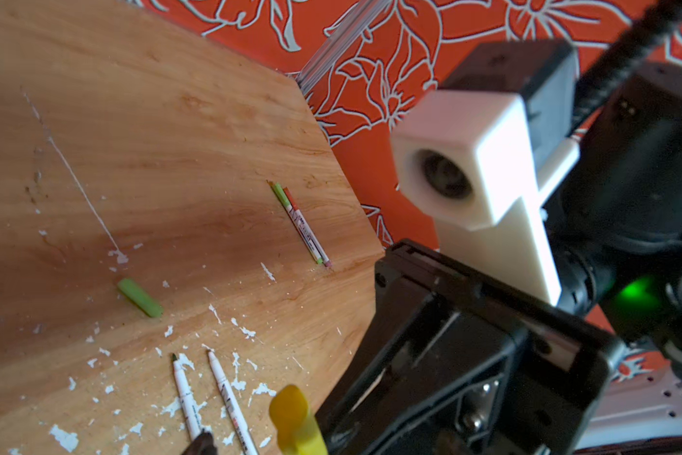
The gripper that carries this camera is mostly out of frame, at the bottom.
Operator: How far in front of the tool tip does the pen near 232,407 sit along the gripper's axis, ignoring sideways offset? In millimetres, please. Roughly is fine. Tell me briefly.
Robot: 159 millimetres in the pointing direction.
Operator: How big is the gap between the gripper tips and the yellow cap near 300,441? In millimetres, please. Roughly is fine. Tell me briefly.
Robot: I'd put it at 6 millimetres.
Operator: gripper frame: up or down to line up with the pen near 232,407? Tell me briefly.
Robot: Go down.
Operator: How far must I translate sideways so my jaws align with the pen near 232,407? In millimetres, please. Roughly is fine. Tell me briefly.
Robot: Something like 82 millimetres to the left.
